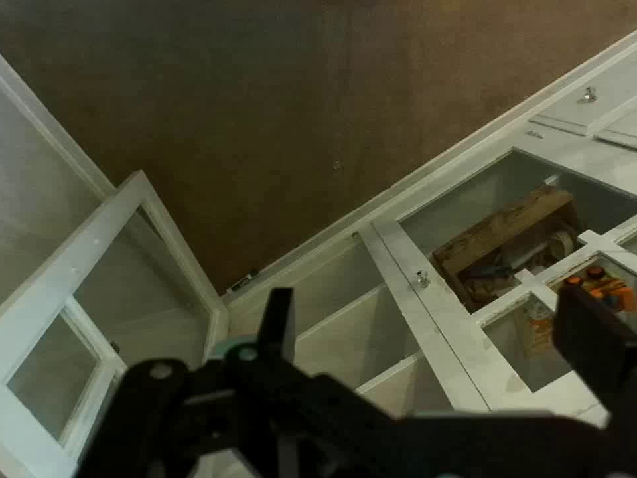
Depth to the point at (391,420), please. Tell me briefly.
The point at (391,420) has a depth from the camera of 9 cm.

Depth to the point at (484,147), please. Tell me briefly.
The point at (484,147) has a depth from the camera of 133 cm.

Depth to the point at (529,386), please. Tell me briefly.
The point at (529,386) has a depth from the camera of 73 cm.

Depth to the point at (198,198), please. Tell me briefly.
The point at (198,198) has a depth from the camera of 135 cm.

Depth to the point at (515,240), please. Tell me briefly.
The point at (515,240) has a depth from the camera of 101 cm.

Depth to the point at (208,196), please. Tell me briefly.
The point at (208,196) has a depth from the camera of 135 cm.

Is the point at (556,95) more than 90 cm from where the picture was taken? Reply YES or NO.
YES

